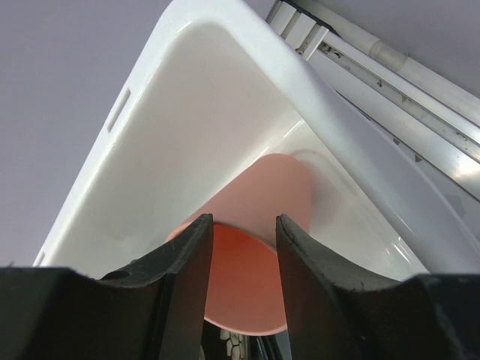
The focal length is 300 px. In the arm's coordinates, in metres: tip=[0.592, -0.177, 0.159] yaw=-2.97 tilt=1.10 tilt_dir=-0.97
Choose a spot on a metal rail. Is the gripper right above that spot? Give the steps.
Metal rail: pixel (389, 97)
Where the gripper would land: (256, 219)
Offset right in the image ≈ 0.034 m
Offset up in the image ≈ 0.103 m
Image right, in the arm's axes = (cos(yaw), sin(yaw)) = (cos(-2.97), sin(-2.97)) = (-0.985, -0.171)
Image up, in the arm's axes = (-sin(yaw), cos(yaw)) = (0.171, -0.985)
Move = offset right × image right + offset up × image up = 0.034 × (-0.985, -0.171) + 0.103 × (0.171, -0.985) = (-0.016, -0.107) m
New position = tip + move = (0.592, -0.177) + (-0.016, -0.107) = (0.576, -0.284) m
Length of the move = √((-0.016)² + (-0.107)²) = 0.108 m
Lined up (within 0.02 m)? 0.108 ≥ 0.02, so no
